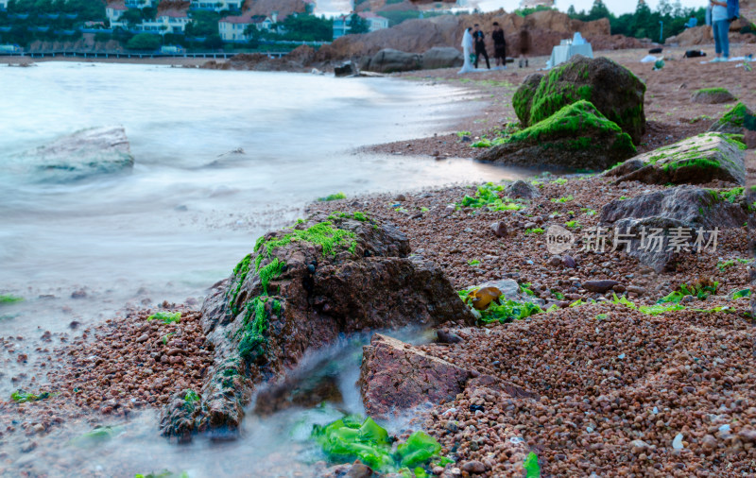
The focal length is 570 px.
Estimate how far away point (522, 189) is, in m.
4.309
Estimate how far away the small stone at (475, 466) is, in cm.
160.0
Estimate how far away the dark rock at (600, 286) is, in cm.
274.6
